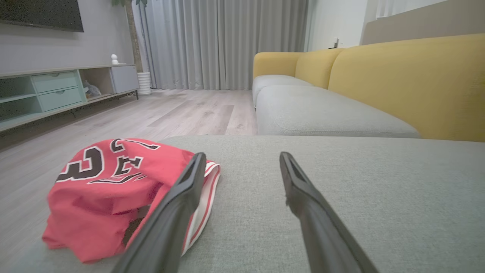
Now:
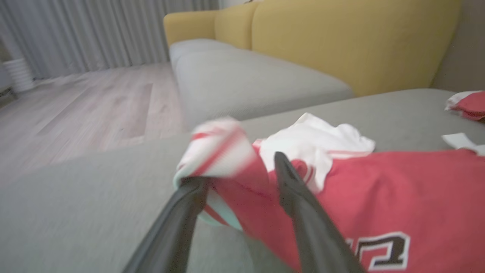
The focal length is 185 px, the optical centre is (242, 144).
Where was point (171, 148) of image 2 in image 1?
[260, 138]
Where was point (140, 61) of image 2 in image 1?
[227, 87]
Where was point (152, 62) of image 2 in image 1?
[236, 89]
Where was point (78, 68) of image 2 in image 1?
[181, 85]
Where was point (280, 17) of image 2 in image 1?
[360, 64]
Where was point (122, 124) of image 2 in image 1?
[207, 131]
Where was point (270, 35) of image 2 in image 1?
[348, 78]
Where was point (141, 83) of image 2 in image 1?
[225, 104]
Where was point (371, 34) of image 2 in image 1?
[445, 87]
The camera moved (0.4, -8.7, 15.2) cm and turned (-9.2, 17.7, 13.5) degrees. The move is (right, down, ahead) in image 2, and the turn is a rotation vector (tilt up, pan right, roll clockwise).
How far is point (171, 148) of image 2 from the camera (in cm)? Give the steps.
In image 1: (260, 138)
Lens distortion: small
Without the rotation = (260, 138) rotated by (9.2, -17.7, -13.5) degrees = (197, 110)
Parallax in y = 110 − 148 = -38 px
Pixels from centre = 110 − 144 = -34 px
Depth = (focal length × move down − pixels from centre × move ahead) ÷ parallax = (185 × (-8.7) − (-34) × 15.2) ÷ (-38) = (-1609.5 − (-516.8)) ÷ (-38) = -1092.7 ÷ (-38) = 28.8 cm
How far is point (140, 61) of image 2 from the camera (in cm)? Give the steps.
In image 1: (227, 87)
Lens distortion: small
Without the rotation = (227, 87) rotated by (9.2, -17.7, -13.5) degrees = (144, 59)
Parallax in x = 144 − 140 = 4 px, too small to triangulate
Depth ≈ 299.4 cm
